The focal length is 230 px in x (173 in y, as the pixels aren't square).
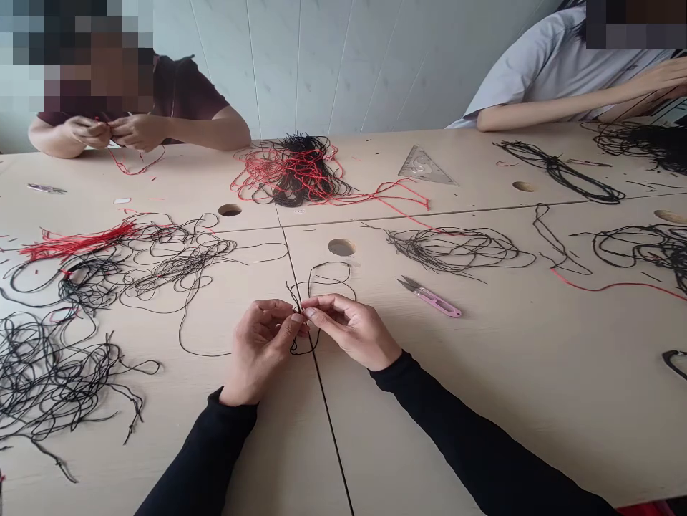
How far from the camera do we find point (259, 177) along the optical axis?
1.761 ft

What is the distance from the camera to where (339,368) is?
0.298 metres

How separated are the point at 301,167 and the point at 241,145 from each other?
0.744 ft

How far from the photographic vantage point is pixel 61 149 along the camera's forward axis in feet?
1.336

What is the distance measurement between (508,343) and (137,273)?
0.573m

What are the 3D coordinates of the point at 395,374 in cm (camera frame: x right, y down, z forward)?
(4.8, 15.7, 25.0)

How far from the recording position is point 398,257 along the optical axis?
0.440m

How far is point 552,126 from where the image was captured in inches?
36.82

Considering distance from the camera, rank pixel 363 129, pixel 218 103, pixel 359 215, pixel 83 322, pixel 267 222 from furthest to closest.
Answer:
pixel 363 129
pixel 218 103
pixel 359 215
pixel 267 222
pixel 83 322

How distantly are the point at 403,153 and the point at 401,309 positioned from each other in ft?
2.013

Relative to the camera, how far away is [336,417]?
0.922ft

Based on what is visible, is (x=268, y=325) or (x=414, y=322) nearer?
(x=268, y=325)

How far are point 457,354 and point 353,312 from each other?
0.162m

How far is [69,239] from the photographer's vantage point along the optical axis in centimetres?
31.7

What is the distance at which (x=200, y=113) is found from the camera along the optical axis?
54.5 centimetres

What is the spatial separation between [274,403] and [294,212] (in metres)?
0.419

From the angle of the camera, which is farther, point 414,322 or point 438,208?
point 438,208

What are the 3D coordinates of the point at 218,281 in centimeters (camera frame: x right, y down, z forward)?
(-20.5, 5.1, 33.3)

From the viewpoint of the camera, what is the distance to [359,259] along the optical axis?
422 mm

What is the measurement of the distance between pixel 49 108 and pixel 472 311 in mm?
1000

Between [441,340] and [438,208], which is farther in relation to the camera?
[438,208]

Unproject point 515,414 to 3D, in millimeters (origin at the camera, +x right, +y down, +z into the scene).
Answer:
(188, 238, 317)

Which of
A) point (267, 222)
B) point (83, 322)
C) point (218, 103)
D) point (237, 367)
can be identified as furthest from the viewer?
point (218, 103)
